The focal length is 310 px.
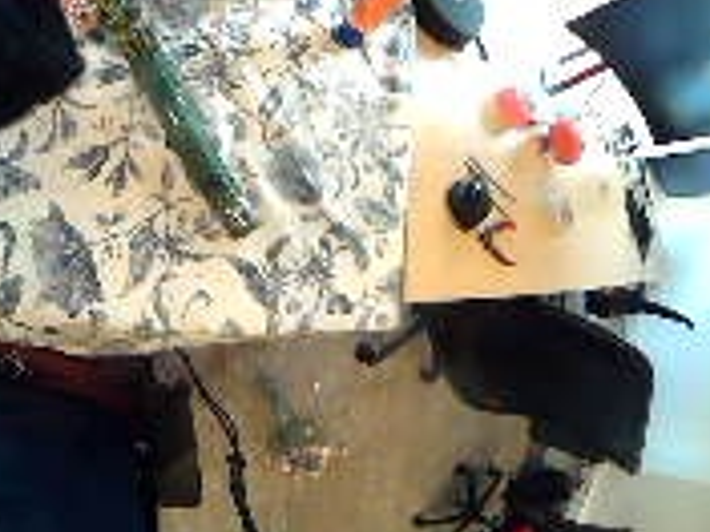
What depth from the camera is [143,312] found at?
25.2 centimetres

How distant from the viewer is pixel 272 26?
31.0cm

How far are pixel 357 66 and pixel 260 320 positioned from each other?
343 millimetres

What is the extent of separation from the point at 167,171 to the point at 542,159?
2.168 ft

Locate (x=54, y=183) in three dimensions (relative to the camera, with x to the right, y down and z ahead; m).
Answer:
(-0.277, -0.064, 0.202)

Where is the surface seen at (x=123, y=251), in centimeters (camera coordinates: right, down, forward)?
(-20.9, -0.6, 23.8)

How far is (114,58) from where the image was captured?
0.738 feet

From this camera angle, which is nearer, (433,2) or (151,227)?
(151,227)

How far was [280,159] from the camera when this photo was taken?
31.4cm

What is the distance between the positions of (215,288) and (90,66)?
278 millimetres

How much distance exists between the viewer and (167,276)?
0.860 feet

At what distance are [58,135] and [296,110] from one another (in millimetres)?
260

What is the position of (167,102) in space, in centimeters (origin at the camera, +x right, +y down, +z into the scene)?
(-16.3, -13.7, 21.6)

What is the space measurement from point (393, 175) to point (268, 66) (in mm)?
208

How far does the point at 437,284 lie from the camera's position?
0.423 m

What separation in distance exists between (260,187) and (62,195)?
19.7 cm

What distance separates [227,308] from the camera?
0.292m

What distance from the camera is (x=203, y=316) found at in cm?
28.0

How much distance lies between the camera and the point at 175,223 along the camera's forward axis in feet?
0.860

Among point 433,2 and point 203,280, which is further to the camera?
point 433,2

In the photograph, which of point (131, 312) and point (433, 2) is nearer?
point (131, 312)
